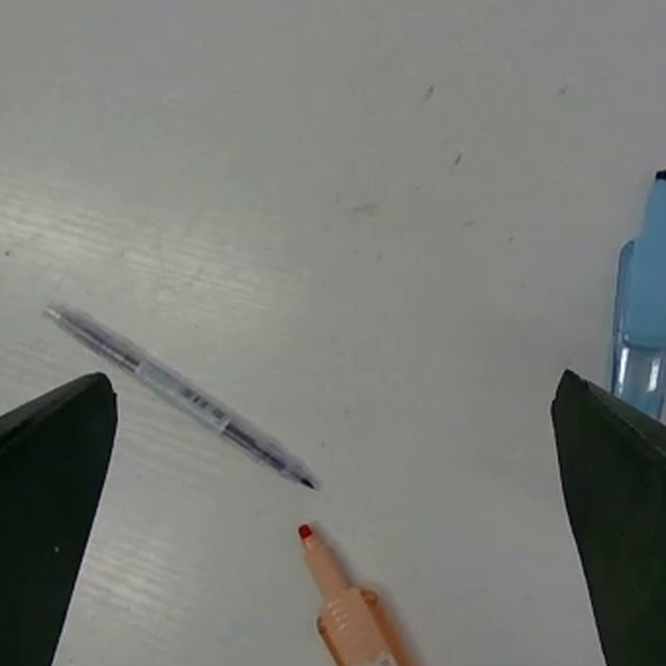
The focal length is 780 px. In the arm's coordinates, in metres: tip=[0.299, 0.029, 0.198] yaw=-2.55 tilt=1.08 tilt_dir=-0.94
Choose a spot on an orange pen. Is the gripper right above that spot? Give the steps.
Orange pen: at (372, 659)
Where the gripper would land: (386, 428)
Gap right in the image ≈ -0.006 m
Gap up in the image ≈ -0.092 m
Image right, in the arm's axes = (cos(yaw), sin(yaw)) = (cos(-2.55), sin(-2.55)) = (-0.830, -0.558)
Image up, in the arm's axes = (-sin(yaw), cos(yaw)) = (0.558, -0.830)
Move = gap right × image right + gap up × image up = -0.006 × (-0.830, -0.558) + (-0.092) × (0.558, -0.830) = (-0.046, 0.080) m
New position = tip + move = (0.299, 0.029) + (-0.046, 0.080) = (0.253, 0.109) m
Length of the move = √((-0.046)² + 0.080²) = 0.092 m
Lined up (within 0.02 m)? 0.092 ≥ 0.02, so no
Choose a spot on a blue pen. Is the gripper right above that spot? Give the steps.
Blue pen: at (647, 305)
Where the gripper would land: (386, 428)
Gap right in the image ≈ 0.111 m
Gap up in the image ≈ 0.051 m
Image right, in the arm's axes = (cos(yaw), sin(yaw)) = (cos(-2.55), sin(-2.55)) = (-0.830, -0.558)
Image up, in the arm's axes = (-sin(yaw), cos(yaw)) = (0.558, -0.830)
Move = gap right × image right + gap up × image up = 0.111 × (-0.830, -0.558) + 0.051 × (0.558, -0.830) = (-0.064, -0.104) m
New position = tip + move = (0.299, 0.029) + (-0.064, -0.104) = (0.235, -0.075) m
Length of the move = √((-0.064)² + (-0.104)²) = 0.122 m
Lined up (within 0.02 m)? 0.122 ≥ 0.02, so no
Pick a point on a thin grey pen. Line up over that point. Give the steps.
Thin grey pen: at (179, 393)
Where the gripper would land: (386, 428)
Gap right in the image ≈ -0.091 m
Gap up in the image ≈ 0.014 m
Image right, in the arm's axes = (cos(yaw), sin(yaw)) = (cos(-2.55), sin(-2.55)) = (-0.830, -0.558)
Image up, in the arm's axes = (-sin(yaw), cos(yaw)) = (0.558, -0.830)
Move = gap right × image right + gap up × image up = -0.091 × (-0.830, -0.558) + 0.014 × (0.558, -0.830) = (0.083, 0.039) m
New position = tip + move = (0.299, 0.029) + (0.083, 0.039) = (0.382, 0.068) m
Length of the move = √(0.083² + 0.039²) = 0.092 m
Lined up before moving (within 0.02 m)? 0.092 ≥ 0.02, so no
